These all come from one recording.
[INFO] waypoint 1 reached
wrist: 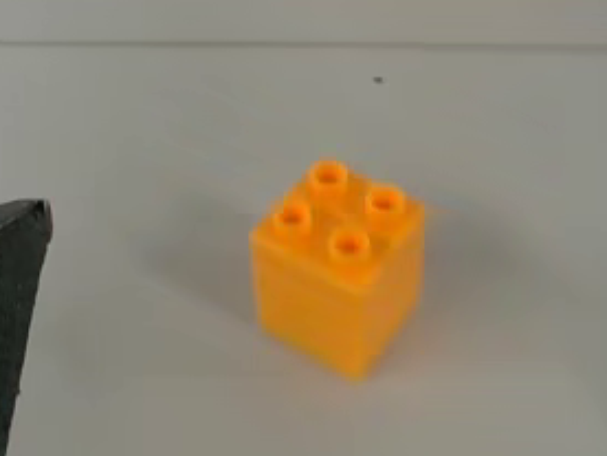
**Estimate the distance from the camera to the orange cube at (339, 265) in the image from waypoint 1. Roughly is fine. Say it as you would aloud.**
Twenty centimetres

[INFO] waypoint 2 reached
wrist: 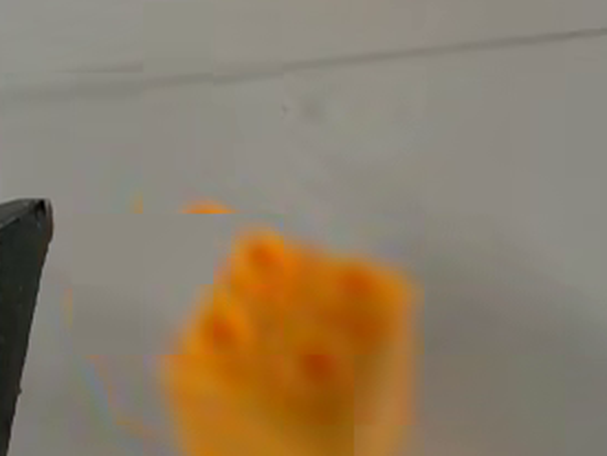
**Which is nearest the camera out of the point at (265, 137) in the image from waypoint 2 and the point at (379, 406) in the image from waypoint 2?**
The point at (379, 406) in the image from waypoint 2

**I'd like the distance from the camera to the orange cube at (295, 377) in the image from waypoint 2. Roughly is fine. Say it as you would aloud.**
Seventeen centimetres

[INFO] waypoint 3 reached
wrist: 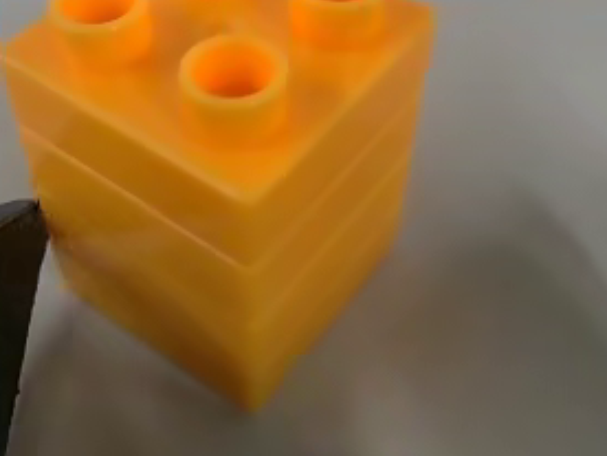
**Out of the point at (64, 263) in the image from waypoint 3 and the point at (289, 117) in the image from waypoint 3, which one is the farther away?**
The point at (64, 263) in the image from waypoint 3

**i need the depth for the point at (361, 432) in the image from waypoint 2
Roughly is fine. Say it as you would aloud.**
Sixteen centimetres

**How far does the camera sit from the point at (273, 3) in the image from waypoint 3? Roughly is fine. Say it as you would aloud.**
Nine centimetres

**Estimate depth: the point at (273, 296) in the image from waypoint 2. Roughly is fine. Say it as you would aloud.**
Nineteen centimetres

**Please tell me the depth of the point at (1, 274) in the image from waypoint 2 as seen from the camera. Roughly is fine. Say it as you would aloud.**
Nine centimetres

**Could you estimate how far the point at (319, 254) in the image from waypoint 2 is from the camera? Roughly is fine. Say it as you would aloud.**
Twenty centimetres

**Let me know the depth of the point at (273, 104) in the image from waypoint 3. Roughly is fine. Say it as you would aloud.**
Eight centimetres

